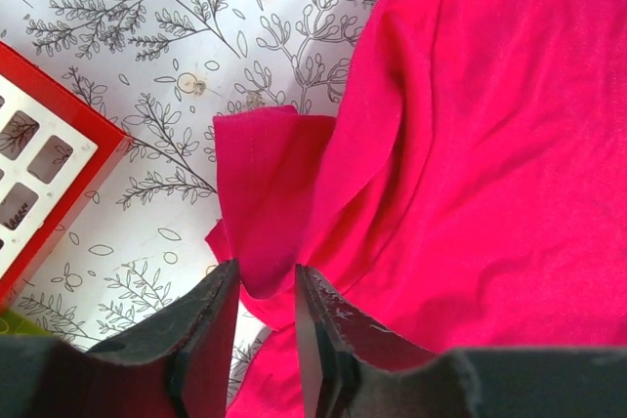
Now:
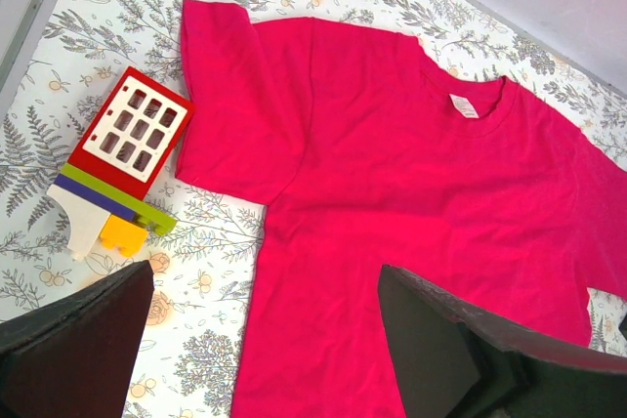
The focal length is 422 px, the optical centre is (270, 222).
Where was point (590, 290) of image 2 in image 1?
out of view
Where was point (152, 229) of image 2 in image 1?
hidden
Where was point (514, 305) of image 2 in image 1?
out of view
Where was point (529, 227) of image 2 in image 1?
out of view
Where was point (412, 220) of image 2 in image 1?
hidden
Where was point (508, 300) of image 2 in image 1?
out of view
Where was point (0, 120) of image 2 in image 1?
out of view
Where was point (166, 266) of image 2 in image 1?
hidden
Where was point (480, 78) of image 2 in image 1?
out of view
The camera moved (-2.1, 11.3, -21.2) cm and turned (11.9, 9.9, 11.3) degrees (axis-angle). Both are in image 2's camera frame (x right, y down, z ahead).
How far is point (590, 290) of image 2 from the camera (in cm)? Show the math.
In image 1: out of view, so can't triangulate
Depth ≈ 54.8 cm
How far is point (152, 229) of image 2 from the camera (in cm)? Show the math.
In image 1: hidden, so can't triangulate
Depth ≈ 35.3 cm
